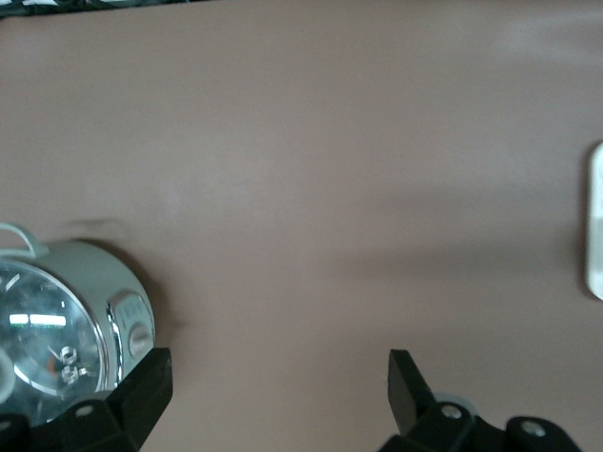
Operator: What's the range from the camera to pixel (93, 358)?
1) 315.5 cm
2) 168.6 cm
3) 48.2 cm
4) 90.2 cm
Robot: 3
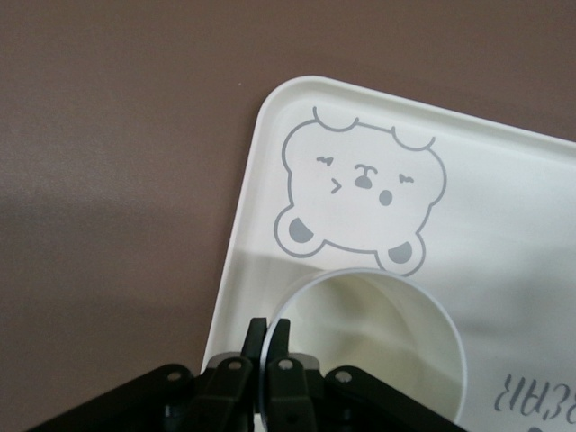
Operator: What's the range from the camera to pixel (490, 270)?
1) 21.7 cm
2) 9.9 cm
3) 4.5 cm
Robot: 1
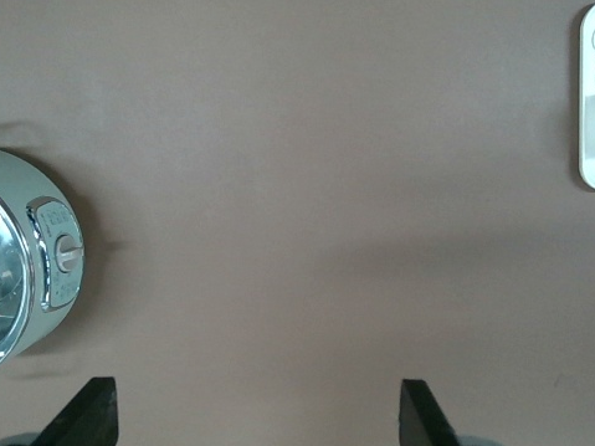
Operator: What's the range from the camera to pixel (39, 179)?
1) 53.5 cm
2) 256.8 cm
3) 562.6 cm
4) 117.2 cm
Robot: 1
